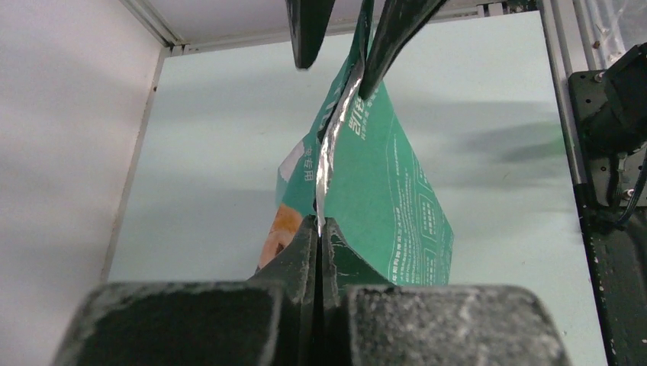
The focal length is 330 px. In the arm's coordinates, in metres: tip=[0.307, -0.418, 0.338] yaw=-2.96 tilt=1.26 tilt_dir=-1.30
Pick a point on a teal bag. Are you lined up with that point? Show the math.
Teal bag: pixel (381, 201)
Spot straight below the gripper: (382, 279)
Error right in the image ≈ 0.025 m
Error up in the image ≈ 0.023 m
Image right, in the arm's axes = (cos(yaw), sin(yaw)) = (cos(-2.96), sin(-2.96)) = (-0.984, -0.181)
Image up, in the arm's axes = (-sin(yaw), cos(yaw)) = (0.181, -0.984)
Move = error right × image right + error up × image up = 0.025 × (-0.984, -0.181) + 0.023 × (0.181, -0.984) = (-0.020, -0.027) m
New position = tip + move = (0.307, -0.418) + (-0.020, -0.027) = (0.287, -0.445) m
Length of the move = √((-0.020)² + (-0.027)²) = 0.034 m
Lined up (within 0.02 m)? 0.034 ≥ 0.02, so no
